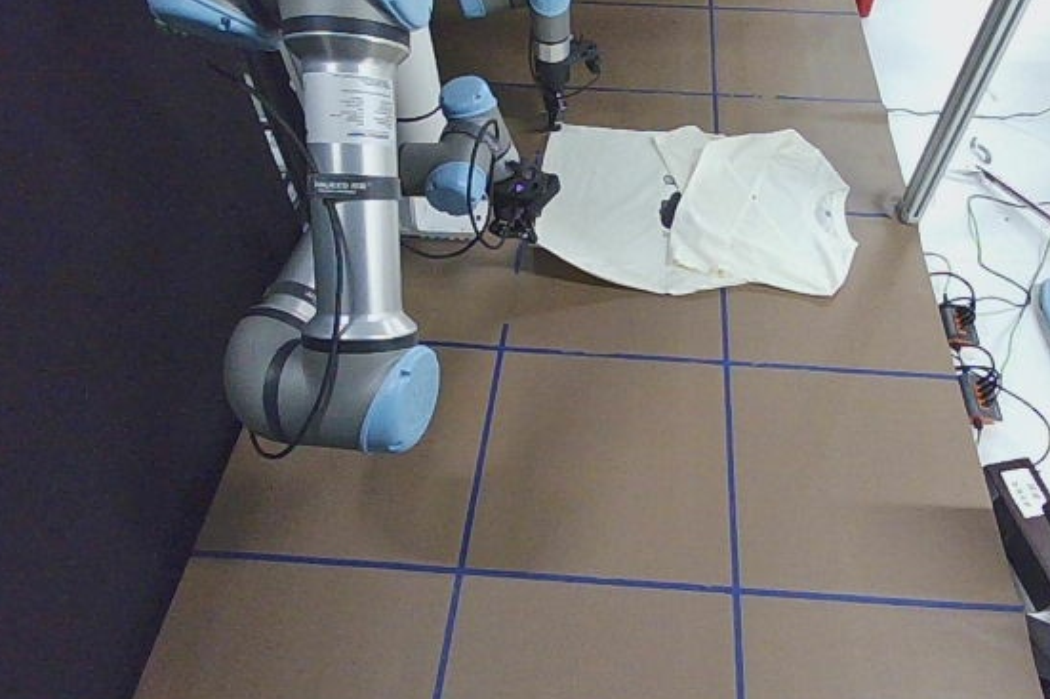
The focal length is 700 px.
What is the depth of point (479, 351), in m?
1.25
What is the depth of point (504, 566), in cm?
102.5
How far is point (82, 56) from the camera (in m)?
0.81
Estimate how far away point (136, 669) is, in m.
0.96
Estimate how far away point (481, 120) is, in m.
0.99
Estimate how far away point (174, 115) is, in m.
0.98
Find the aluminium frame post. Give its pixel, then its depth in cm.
(969, 96), 119.4 cm
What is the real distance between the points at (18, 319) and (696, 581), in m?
0.88
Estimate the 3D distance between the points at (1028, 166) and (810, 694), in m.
1.43
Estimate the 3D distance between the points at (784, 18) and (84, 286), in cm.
175.7
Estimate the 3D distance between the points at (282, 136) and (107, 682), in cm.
78.5
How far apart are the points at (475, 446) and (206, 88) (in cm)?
67.2
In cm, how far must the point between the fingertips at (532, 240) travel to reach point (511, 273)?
10.2
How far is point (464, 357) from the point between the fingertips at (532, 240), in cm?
24.5
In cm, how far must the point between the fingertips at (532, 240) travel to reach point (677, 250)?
28.9
